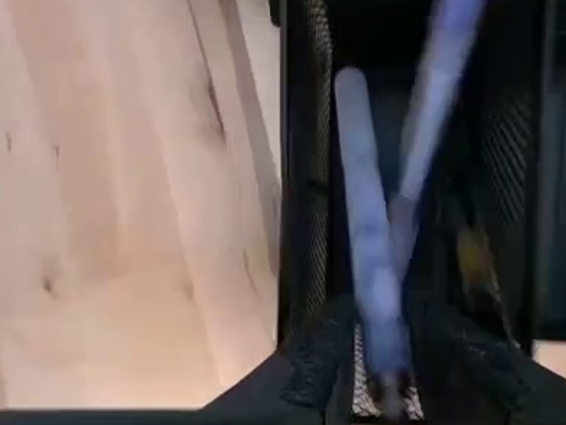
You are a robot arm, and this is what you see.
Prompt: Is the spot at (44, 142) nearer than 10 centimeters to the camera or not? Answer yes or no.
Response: no

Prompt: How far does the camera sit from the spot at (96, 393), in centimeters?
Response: 20.4 centimeters

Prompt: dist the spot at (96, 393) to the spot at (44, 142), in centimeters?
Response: 10.6 centimeters

